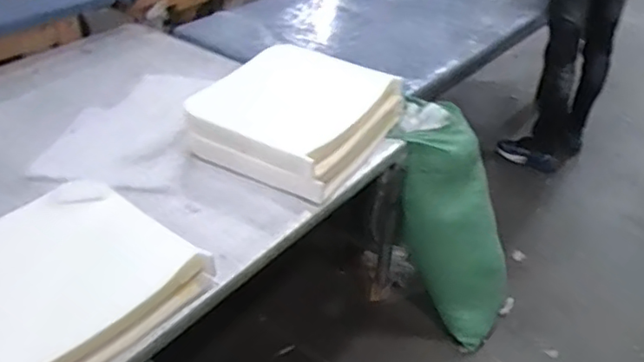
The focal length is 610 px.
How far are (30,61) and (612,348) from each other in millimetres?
2055

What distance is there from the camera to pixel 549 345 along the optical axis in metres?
1.91

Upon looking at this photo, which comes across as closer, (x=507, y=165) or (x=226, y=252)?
(x=226, y=252)

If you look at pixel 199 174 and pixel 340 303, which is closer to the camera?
pixel 199 174

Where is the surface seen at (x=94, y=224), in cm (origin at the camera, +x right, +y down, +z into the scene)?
(-49.1, 9.4, 135.3)

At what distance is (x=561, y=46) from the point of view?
2508mm

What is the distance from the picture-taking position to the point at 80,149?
59.65 inches

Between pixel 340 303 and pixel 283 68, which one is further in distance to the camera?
pixel 340 303

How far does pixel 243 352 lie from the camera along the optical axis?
1.88 meters

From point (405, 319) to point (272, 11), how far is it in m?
1.22

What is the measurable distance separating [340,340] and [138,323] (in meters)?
0.97

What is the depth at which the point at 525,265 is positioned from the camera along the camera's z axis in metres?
2.27

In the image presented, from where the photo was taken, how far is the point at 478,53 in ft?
7.03

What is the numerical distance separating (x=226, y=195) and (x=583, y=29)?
1.76 meters

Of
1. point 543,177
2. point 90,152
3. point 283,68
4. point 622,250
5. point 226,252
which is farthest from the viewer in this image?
point 543,177

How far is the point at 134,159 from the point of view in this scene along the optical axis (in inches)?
60.08

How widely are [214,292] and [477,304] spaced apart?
93.8 cm

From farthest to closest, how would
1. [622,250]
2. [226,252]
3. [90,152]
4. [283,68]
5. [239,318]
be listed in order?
[622,250], [239,318], [283,68], [90,152], [226,252]

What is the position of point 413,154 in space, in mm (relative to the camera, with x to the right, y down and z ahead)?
(259, -73, 1727)

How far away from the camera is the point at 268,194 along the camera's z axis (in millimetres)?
1457

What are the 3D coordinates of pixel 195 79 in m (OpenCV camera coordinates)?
(-0.356, -0.287, 1.770)

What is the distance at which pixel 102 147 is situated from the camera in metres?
1.53

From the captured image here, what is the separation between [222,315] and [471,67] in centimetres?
117.1
